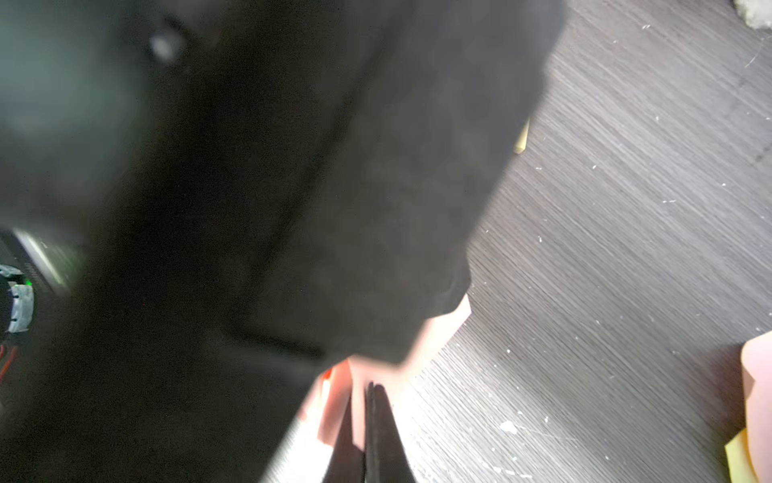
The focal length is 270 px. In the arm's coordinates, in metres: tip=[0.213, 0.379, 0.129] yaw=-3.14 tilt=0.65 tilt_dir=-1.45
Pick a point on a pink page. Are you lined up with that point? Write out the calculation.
Pink page: pixel (358, 397)
Going straight down, the gripper lands at: (386, 343)
Error right in the picture: about -0.003 m
Error up in the picture: about 0.005 m (measured parallel to the ground, though from here the point appears below the landing spot)
Picture right, in the arm's axes = (cos(yaw), sin(yaw)) = (cos(-3.14), sin(-3.14)) = (-1.000, -0.002)
Picture up, in the arm's axes = (-sin(yaw), cos(yaw)) = (0.002, -1.000)
Move = error right * picture right + error up * picture up = -0.003 * (-1.000, -0.002) + 0.005 * (0.002, -1.000) = (0.003, -0.005) m
New position = tip + move = (0.213, 0.379) + (0.003, -0.005) = (0.216, 0.374) m
Length of the move = sqrt(0.003^2 + (-0.005)^2) = 0.006 m
Lined up (within 0.02 m)? 0.006 < 0.02, so yes
